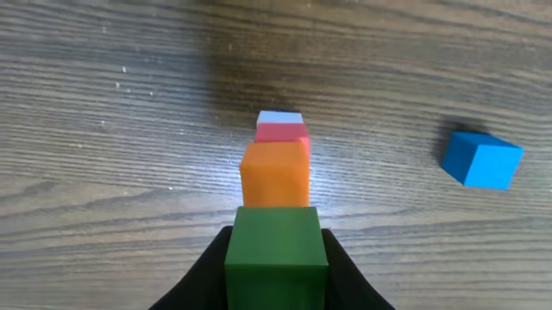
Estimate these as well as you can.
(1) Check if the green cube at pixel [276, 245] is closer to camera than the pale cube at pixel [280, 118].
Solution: yes
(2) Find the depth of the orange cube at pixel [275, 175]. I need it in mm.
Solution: 106
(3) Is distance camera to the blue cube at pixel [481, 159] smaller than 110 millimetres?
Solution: no
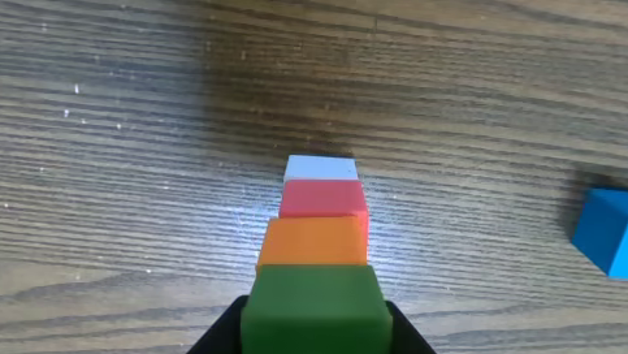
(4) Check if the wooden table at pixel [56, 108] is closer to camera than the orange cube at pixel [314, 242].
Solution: no
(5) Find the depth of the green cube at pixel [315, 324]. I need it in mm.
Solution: 76
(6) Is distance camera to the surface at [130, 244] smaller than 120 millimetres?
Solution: no
